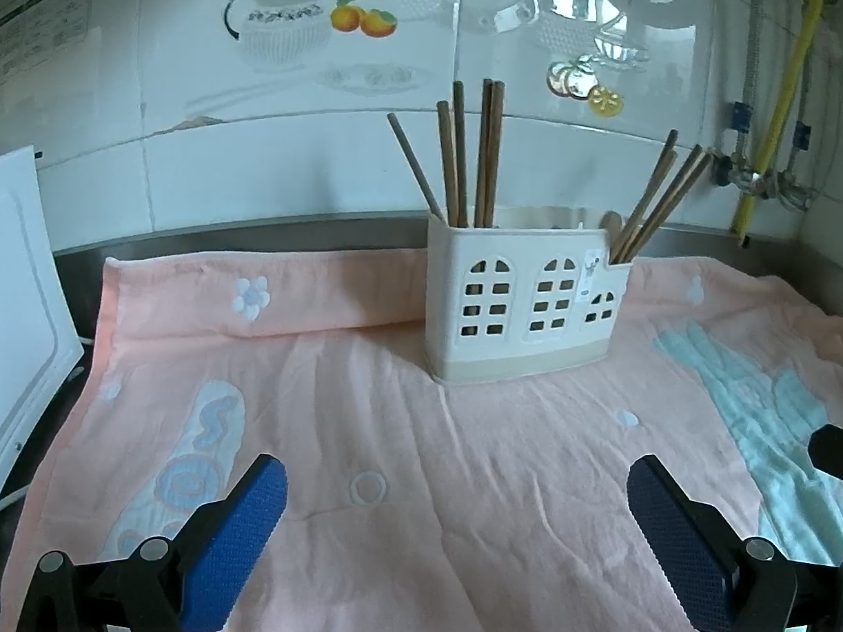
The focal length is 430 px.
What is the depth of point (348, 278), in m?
0.412
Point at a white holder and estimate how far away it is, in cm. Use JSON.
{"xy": [523, 296], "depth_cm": 34.7}
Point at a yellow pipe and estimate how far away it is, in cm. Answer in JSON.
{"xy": [746, 206], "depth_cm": 50.7}
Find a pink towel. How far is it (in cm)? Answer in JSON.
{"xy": [458, 576], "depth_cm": 22.1}
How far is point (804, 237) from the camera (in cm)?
56.3
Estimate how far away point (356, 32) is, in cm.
32.0
